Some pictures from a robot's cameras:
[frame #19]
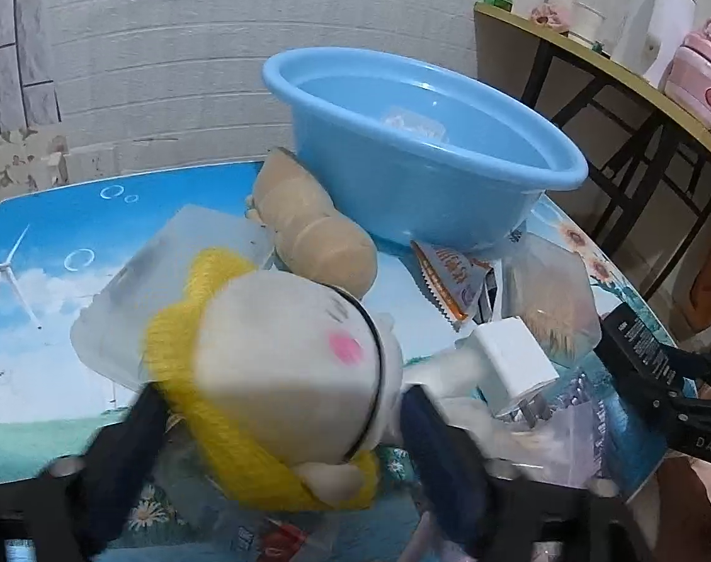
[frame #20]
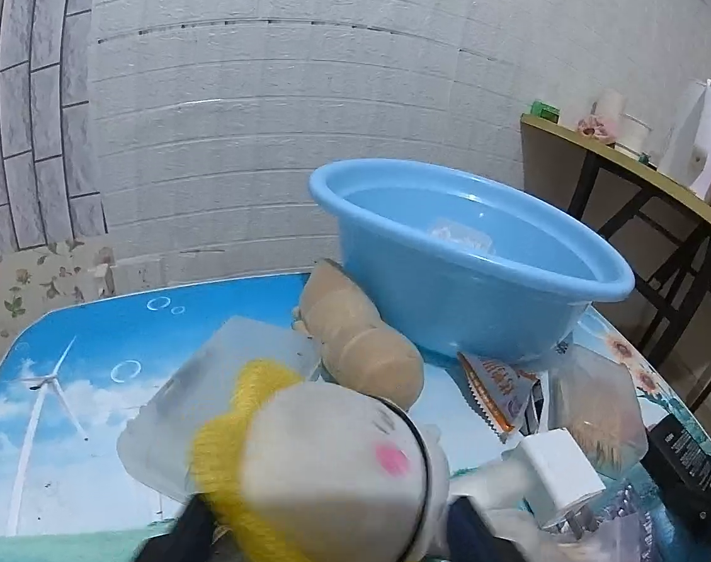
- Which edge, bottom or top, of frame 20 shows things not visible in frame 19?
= top
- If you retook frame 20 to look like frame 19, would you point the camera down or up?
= down
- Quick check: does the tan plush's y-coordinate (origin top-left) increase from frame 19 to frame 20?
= yes
